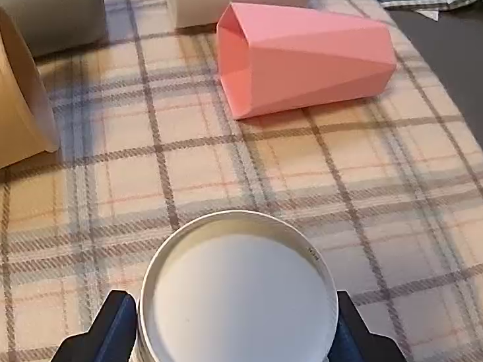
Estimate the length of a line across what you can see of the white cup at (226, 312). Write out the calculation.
Physical size ≈ 5.1 cm
Opposite edges: (138, 308), (337, 319)
Size in the image = √((337 − 138)² + (319 − 308)²) = 199 px
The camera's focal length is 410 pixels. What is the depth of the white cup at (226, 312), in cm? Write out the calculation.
Distance = focal length × physical size ÷ size in the image = 410 × 5.1 ÷ 199 = 10.5 cm
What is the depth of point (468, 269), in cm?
19.5
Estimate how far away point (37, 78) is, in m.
0.233
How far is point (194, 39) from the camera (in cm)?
27.9
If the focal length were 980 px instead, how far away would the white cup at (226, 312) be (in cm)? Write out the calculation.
Distance = focal length × physical size ÷ size in the image = 980 × 5.1 ÷ 199 = 25.1 cm
